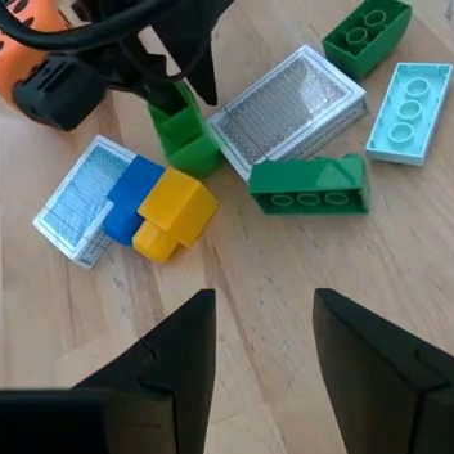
I'm about to grab the pale teal flat brick. How wide is it, in inches?
=> 1.3 in.
